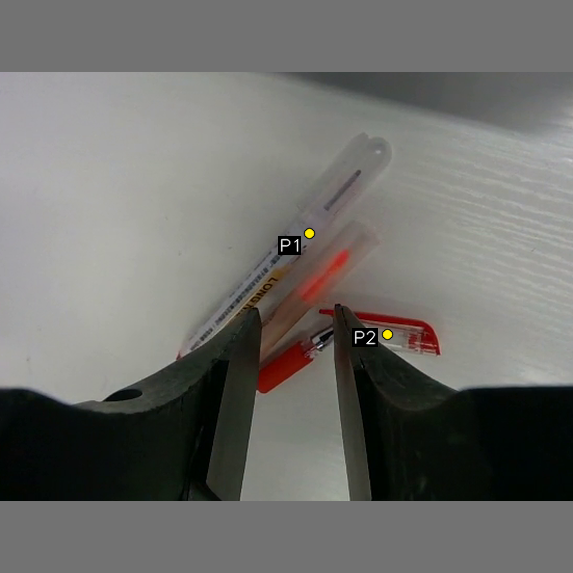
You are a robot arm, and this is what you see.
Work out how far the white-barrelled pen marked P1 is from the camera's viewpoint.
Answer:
approximately 171 millimetres
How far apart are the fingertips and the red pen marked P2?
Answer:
approximately 45 millimetres
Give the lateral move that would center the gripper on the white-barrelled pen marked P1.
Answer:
5 millimetres right
